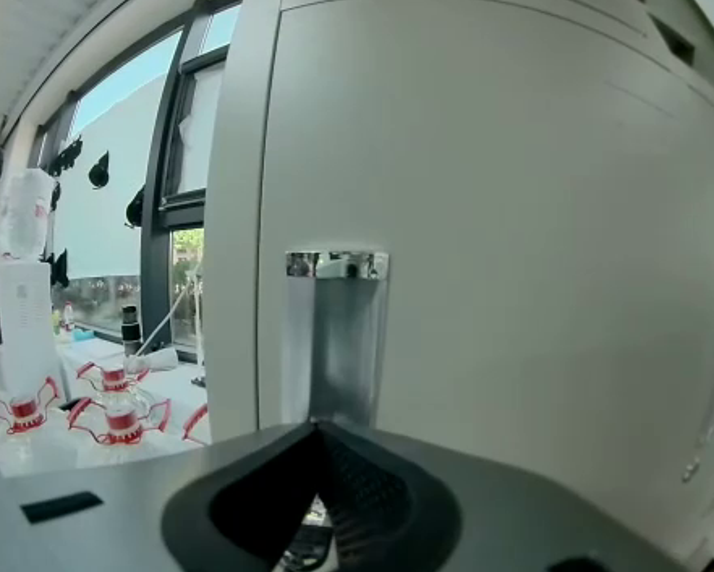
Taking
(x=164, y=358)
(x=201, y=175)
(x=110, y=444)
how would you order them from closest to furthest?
(x=110, y=444) < (x=164, y=358) < (x=201, y=175)

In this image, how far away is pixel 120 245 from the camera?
0.953 metres

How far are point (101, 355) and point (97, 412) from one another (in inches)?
31.10

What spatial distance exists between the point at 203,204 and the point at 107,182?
0.921 m

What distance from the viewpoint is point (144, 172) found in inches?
35.89

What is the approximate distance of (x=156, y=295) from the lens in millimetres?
875

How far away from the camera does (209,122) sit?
864 mm

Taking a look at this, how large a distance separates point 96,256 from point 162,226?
0.726 meters

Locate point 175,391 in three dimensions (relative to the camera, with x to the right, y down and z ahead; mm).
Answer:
(-582, 343, 617)

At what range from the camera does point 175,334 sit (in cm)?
94.6

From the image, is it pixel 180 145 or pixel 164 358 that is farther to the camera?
pixel 180 145

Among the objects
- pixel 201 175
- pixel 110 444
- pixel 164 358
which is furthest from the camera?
pixel 201 175

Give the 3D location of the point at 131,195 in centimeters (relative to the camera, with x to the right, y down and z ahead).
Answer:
(-116.0, -50.9, 92.8)

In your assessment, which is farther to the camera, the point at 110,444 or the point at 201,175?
the point at 201,175

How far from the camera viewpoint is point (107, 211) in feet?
3.150

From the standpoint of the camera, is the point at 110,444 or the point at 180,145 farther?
the point at 180,145

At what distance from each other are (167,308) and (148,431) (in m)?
0.776

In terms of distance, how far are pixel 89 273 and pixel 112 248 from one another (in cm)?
34.7

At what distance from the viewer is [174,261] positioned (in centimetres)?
93.1

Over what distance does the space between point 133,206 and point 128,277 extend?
15.83 inches

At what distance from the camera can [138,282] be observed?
95.8 cm

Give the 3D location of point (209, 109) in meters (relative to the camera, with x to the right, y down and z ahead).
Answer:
(-0.638, -0.830, 0.863)

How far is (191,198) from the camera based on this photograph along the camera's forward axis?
83.4 centimetres
